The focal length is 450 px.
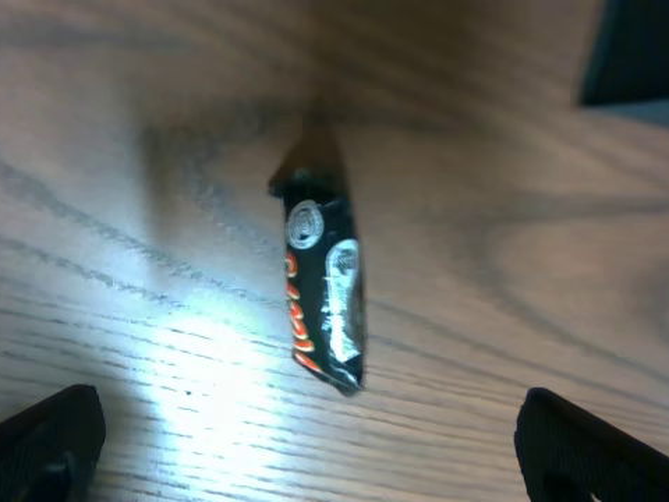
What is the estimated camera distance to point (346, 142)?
0.16 metres

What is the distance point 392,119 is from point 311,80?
3.2 centimetres

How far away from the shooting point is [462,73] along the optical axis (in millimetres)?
165

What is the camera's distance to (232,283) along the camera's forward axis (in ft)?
0.54

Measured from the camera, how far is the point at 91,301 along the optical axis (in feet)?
0.51

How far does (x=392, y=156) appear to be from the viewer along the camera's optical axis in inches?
6.57

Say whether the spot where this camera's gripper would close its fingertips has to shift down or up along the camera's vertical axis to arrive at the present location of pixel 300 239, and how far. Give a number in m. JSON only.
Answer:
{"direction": "up", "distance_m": 0.038}

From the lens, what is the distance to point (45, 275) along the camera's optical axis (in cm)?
15.1

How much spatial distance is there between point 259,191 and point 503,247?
99 mm

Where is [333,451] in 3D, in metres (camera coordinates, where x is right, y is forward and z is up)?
(-0.001, 0.192, -0.085)

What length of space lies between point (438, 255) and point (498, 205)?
30mm

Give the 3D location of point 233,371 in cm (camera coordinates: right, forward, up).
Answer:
(-4.0, 17.4, -4.7)

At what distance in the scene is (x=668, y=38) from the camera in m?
0.18

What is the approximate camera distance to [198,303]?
0.17 meters

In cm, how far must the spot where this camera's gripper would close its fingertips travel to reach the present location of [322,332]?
5.2

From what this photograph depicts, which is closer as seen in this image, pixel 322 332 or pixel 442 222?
pixel 322 332

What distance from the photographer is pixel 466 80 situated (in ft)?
0.54

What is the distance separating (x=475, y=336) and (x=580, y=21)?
0.13 m

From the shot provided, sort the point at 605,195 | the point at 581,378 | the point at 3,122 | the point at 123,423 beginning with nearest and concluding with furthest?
the point at 3,122
the point at 123,423
the point at 605,195
the point at 581,378

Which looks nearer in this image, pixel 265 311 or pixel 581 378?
pixel 265 311

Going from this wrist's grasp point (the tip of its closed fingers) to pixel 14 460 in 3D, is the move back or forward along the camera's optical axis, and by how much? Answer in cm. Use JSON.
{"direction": "back", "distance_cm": 2.9}

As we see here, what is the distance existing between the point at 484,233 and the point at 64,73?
159mm

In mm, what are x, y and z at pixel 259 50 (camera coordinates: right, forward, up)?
(-25, 149, 66)

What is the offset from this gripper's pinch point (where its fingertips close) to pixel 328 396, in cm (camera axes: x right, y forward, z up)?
(0.4, 9.0, -2.6)

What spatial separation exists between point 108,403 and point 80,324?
0.110 feet

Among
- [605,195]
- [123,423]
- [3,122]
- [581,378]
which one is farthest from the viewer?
[581,378]

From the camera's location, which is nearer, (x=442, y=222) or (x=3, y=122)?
(x=3, y=122)
